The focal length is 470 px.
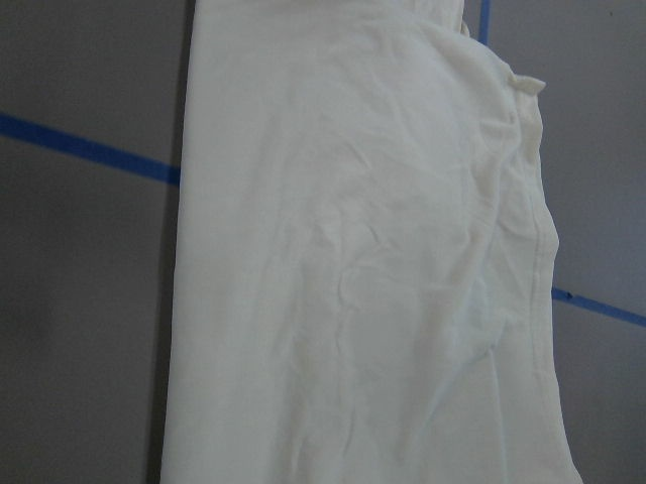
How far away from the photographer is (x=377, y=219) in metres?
0.294

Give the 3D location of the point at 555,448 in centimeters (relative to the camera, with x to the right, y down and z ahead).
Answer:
(17.8, 15.7, 36.0)

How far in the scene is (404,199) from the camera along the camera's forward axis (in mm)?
306

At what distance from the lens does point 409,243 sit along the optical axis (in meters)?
0.305

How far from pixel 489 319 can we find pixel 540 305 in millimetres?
61

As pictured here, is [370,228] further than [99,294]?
Yes

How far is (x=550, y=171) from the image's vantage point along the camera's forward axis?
0.409 meters

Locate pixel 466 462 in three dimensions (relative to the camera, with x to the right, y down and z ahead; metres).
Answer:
(0.096, 0.146, 0.314)

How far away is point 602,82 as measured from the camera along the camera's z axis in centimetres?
46.7

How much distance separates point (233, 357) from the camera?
23.8cm

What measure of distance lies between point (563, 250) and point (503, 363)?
12.7cm

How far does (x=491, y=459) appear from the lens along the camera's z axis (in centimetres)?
32.4

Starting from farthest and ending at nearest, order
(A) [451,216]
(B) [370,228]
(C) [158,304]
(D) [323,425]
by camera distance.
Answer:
(A) [451,216] → (B) [370,228] → (D) [323,425] → (C) [158,304]

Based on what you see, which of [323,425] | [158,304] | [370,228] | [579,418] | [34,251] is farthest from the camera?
[579,418]

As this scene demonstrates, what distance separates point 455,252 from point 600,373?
0.197 meters

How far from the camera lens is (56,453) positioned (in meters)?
0.203

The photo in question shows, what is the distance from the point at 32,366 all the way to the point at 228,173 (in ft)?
0.419

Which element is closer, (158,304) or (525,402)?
(158,304)

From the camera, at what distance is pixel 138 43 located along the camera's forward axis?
0.803 ft

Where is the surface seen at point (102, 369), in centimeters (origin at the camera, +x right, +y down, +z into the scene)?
(-10.2, 5.8, 21.6)

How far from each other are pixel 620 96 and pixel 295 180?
40.2 cm

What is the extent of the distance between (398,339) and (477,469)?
0.374 ft

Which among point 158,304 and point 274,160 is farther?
point 274,160
